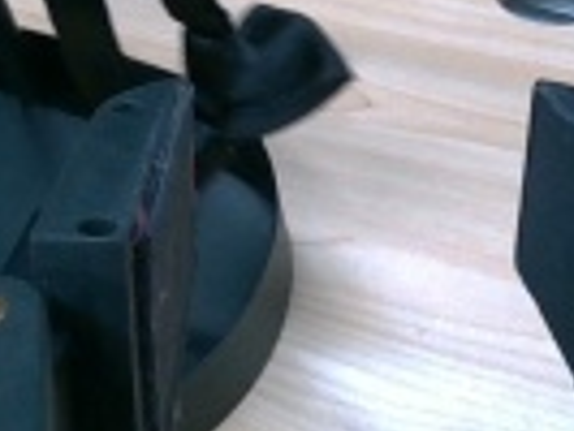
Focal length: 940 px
Input: Say the depth of the point at [66, 273]. Give it in millimetres.
Output: Around 74mm
Input: How far back from the lens is the point at [545, 213]? Give it in millimetres.
Output: Around 100mm
Input: the depth at the point at [394, 295]? Give it in millimetres.
Output: Around 293mm
Input: Can you tell how far the point at [494, 165] is from the camera? Give it in millimetres.
Output: Around 322mm
Input: distance from camera to the point at [338, 351]? Give it in millimetres.
Output: Around 283mm
